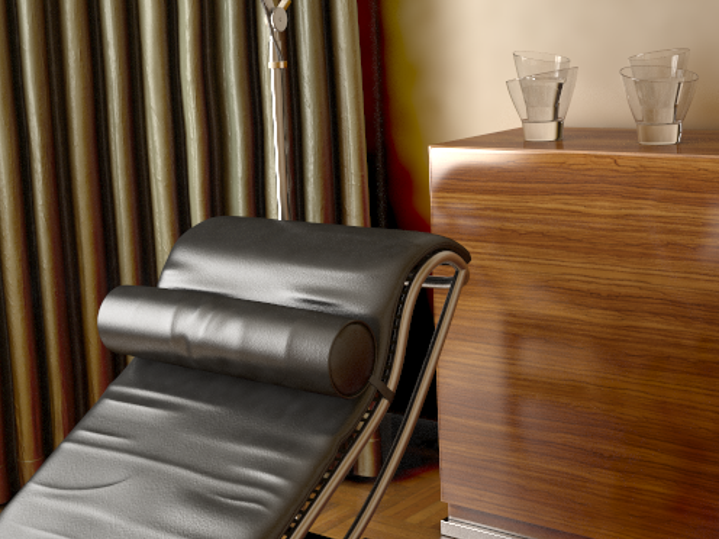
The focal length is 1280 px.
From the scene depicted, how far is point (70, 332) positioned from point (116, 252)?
0.24m

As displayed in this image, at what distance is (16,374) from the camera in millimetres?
3180

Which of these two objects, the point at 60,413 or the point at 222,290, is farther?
the point at 60,413

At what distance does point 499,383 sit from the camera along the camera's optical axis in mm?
2778

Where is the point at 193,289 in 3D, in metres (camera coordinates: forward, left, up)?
(2.41, 0.31, -0.04)

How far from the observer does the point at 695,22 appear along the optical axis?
9.24ft

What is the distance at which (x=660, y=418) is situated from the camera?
8.40 ft

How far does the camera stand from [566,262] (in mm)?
2621

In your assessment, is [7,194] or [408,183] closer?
[7,194]

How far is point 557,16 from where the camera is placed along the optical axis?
3.01 metres

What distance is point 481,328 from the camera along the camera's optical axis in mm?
2778

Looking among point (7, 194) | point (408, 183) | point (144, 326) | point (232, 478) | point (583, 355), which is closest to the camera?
point (232, 478)

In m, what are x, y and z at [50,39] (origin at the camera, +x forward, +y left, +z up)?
(3.12, 0.77, 0.57)

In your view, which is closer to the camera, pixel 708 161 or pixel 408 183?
pixel 708 161

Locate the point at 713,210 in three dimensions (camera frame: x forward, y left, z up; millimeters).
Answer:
(2409, -661, 111)

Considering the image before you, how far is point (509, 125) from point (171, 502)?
145 centimetres

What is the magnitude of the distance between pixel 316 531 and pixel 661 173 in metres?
1.18

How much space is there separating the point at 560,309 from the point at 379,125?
3.10ft

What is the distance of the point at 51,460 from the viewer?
2289mm

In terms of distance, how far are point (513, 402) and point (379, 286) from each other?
2.31 feet

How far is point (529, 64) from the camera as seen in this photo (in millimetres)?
2704

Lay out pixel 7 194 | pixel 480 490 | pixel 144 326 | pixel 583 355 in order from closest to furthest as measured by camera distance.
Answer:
pixel 144 326
pixel 583 355
pixel 480 490
pixel 7 194

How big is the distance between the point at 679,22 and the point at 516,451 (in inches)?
39.7
